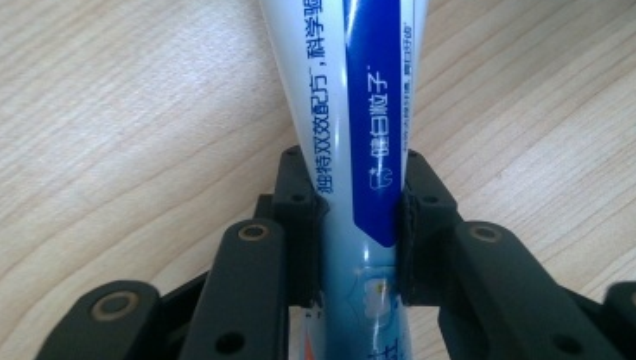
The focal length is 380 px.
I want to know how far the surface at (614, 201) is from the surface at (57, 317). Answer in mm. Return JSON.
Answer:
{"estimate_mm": 221}
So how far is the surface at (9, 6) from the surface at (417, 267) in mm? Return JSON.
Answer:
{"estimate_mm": 142}
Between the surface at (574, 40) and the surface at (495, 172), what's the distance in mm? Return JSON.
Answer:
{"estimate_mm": 58}
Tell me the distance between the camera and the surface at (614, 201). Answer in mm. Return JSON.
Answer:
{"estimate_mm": 154}
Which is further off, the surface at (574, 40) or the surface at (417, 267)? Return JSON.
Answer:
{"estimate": "surface at (574, 40)"}
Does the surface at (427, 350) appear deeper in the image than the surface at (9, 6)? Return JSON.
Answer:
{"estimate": true}
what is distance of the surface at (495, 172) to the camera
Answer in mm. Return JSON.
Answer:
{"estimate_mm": 146}
